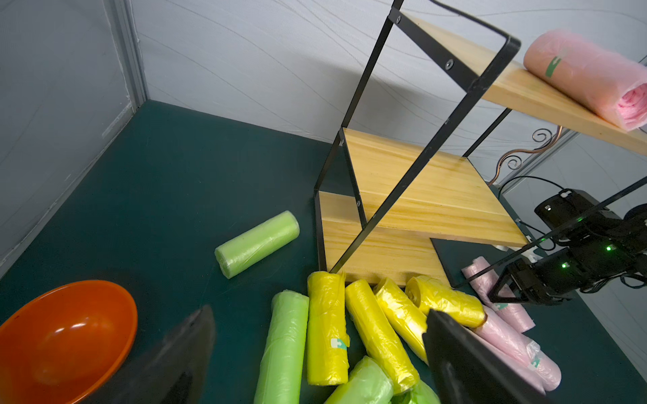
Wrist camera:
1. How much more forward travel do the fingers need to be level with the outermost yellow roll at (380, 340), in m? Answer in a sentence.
The gripper's remaining advance to be level with the outermost yellow roll at (380, 340) is 0.135 metres.
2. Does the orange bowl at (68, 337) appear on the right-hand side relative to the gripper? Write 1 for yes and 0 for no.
0
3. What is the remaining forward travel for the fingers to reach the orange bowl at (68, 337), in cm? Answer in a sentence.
Along the gripper's pointing direction, the orange bowl at (68, 337) lies ahead of the fingertips by 9.2 centimetres.
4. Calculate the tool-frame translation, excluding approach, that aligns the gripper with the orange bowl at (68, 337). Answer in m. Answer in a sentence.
It's 0.274 metres to the left and 0.152 metres down in the gripper's frame.
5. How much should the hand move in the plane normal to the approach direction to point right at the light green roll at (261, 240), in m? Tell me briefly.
You'd move 0.095 metres to the left and 0.137 metres down.
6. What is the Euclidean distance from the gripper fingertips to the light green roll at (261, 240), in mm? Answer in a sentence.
The light green roll at (261, 240) sits 287 millimetres from the gripper's fingertips.
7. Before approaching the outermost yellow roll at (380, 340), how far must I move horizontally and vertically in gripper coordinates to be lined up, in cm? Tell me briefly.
Go 8.4 centimetres to the right and 22.3 centimetres down.
